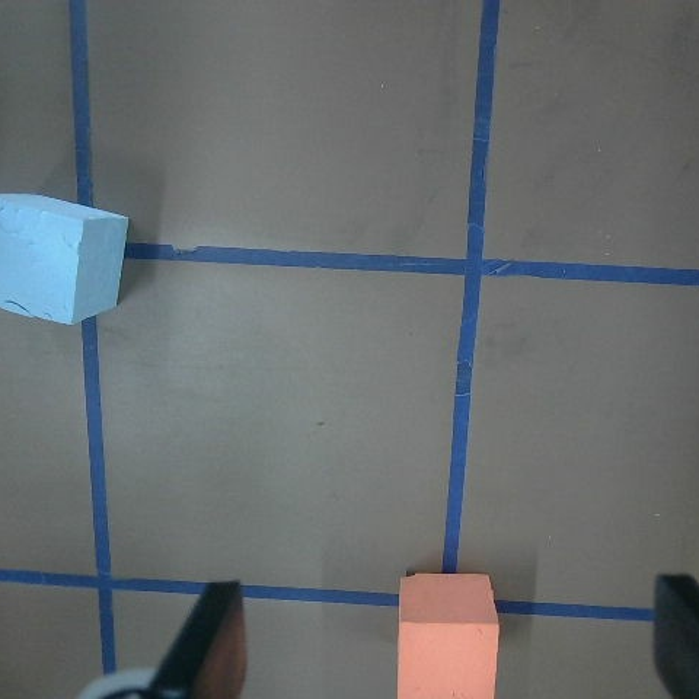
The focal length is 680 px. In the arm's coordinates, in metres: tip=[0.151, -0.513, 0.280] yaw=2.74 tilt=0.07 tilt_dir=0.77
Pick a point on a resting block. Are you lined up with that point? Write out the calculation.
Resting block: pixel (47, 258)
Spot straight below the gripper: (427, 368)
Error right in the image: about -0.210 m
Error up in the image: about 0.077 m
Image right, in the arm's axes = (cos(yaw), sin(yaw)) = (cos(2.74), sin(2.74)) = (-0.920, 0.391)
Image up, in the arm's axes = (-sin(yaw), cos(yaw)) = (-0.391, -0.920)
Move = error right * image right + error up * image up = -0.210 * (-0.920, 0.391) + 0.077 * (-0.391, -0.920) = (0.163, -0.153) m
New position = tip + move = (0.151, -0.513) + (0.163, -0.153) = (0.314, -0.666) m
Distance to move = sqrt(0.163^2 + (-0.153)^2) = 0.224 m
Lined up (within 0.02 m)? 0.224 >= 0.02, so no
